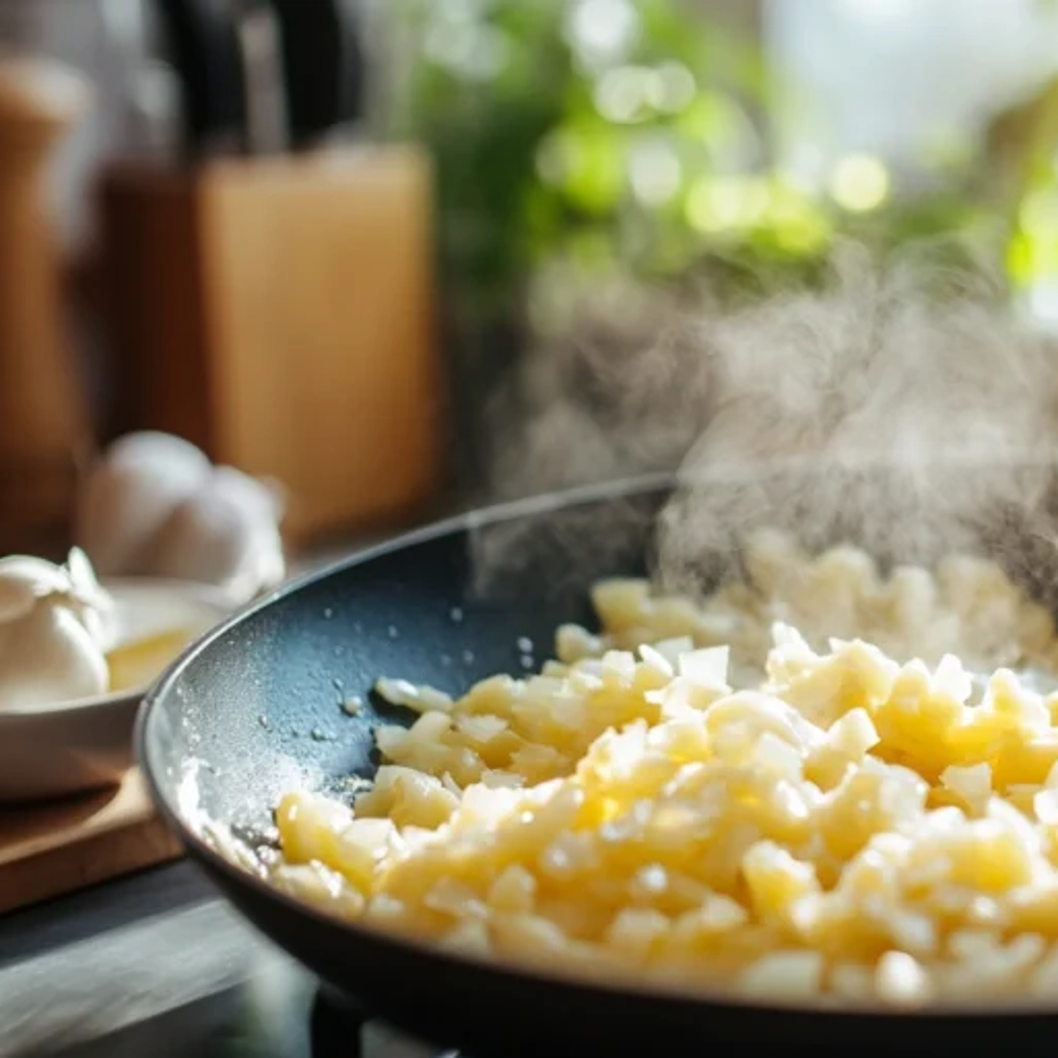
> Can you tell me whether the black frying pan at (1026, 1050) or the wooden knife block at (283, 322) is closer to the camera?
the black frying pan
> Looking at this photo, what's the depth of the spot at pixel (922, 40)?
130 centimeters
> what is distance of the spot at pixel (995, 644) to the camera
73 centimeters
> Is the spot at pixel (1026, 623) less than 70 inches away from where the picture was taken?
yes
